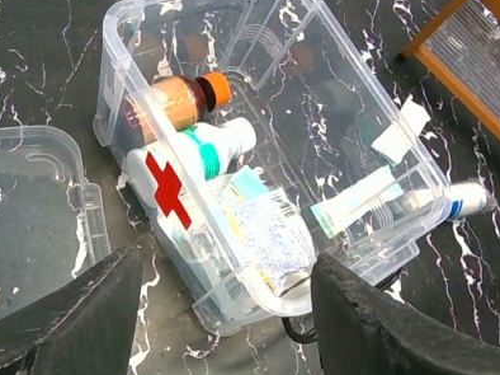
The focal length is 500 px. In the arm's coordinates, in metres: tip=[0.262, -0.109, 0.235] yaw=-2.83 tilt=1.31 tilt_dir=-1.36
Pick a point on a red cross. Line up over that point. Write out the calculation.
Red cross: at (169, 205)
Spot straight below the gripper: (116, 353)
Gap right in the picture: about 0.019 m
Gap up in the picture: about 0.092 m
Picture right, in the arm's axes = (cos(yaw), sin(yaw)) = (cos(-2.83), sin(-2.83)) = (-0.952, -0.307)
Picture up, in the arm's axes = (-sin(yaw), cos(yaw)) = (0.307, -0.952)
Move = gap right * picture right + gap up * picture up = 0.019 * (-0.952, -0.307) + 0.092 * (0.307, -0.952) = (0.010, -0.093) m
Goal = tip + move = (0.262, -0.109) + (0.010, -0.093) = (0.272, -0.202) m
Distance to move = sqrt(0.010^2 + (-0.093)^2) = 0.094 m
Already lined up (within 0.02 m)? 0.094 >= 0.02, so no
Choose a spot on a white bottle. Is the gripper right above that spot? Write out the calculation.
White bottle: at (206, 148)
Spot straight below the gripper: (116, 353)
Gap right in the picture: about 0.046 m
Gap up in the picture: about 0.145 m
Picture right, in the arm's axes = (cos(yaw), sin(yaw)) = (cos(-2.83), sin(-2.83)) = (-0.952, -0.307)
Picture up, in the arm's axes = (-sin(yaw), cos(yaw)) = (0.307, -0.952)
Move = gap right * picture right + gap up * picture up = 0.046 * (-0.952, -0.307) + 0.145 * (0.307, -0.952) = (0.001, -0.152) m
Goal = tip + move = (0.262, -0.109) + (0.001, -0.152) = (0.263, -0.261) m
Distance to move = sqrt(0.001^2 + (-0.152)^2) = 0.152 m
Lined up (within 0.02 m)? 0.152 >= 0.02, so no
